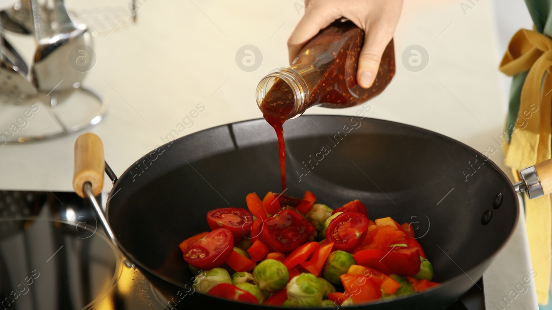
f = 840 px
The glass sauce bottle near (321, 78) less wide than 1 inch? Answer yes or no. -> No.
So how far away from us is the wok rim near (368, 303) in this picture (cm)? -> 50.6 centimetres.
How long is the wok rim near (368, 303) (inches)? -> 10.3 inches.
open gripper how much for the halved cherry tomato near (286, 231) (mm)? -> 39 millimetres.
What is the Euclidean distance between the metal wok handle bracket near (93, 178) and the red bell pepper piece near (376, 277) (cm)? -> 21.2 centimetres.
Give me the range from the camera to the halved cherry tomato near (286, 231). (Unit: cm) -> 63.0 centimetres.
